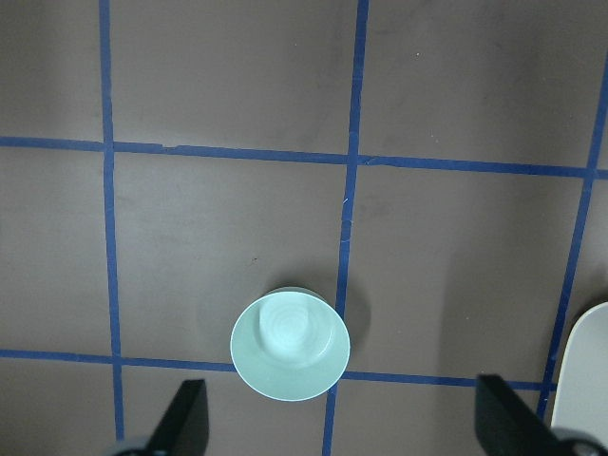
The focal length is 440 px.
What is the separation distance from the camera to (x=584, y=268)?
0.458 m

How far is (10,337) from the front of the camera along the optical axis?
49.2cm

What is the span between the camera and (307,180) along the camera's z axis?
0.445m

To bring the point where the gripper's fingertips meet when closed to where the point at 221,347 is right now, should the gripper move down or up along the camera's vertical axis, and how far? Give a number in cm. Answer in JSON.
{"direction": "down", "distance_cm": 7.4}

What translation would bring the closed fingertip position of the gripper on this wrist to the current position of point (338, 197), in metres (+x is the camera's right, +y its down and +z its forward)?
(0.021, -0.089, 0.288)

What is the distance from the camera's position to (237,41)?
41.6cm

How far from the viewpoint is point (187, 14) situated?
412 millimetres

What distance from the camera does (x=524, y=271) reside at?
461 millimetres

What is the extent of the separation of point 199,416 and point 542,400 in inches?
19.16

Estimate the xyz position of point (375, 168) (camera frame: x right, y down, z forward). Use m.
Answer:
(0.069, -0.059, 0.440)

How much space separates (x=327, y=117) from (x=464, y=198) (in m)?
0.159

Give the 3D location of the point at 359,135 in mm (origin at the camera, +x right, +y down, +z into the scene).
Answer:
(53, -91, 434)

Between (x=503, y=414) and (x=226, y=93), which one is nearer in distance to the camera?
(x=503, y=414)

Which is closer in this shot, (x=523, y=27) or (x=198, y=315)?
(x=523, y=27)

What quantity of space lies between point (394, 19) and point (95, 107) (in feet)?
0.983

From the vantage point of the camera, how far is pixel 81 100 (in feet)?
1.419

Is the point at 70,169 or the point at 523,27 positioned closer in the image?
the point at 523,27

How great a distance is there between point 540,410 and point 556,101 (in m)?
0.339

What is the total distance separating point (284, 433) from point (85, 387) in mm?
234

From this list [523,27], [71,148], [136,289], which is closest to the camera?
[523,27]

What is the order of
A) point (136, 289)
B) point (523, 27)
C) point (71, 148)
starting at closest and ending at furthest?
point (523, 27) → point (71, 148) → point (136, 289)

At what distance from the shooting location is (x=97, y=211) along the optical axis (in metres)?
0.457

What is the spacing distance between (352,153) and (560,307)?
0.276 m

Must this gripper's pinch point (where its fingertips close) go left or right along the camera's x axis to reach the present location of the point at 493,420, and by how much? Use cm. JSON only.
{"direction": "right", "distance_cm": 4.4}

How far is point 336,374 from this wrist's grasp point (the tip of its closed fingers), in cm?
30.1

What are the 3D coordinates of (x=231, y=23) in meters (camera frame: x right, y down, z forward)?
(-0.070, -0.192, 0.413)

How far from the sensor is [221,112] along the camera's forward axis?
432 mm
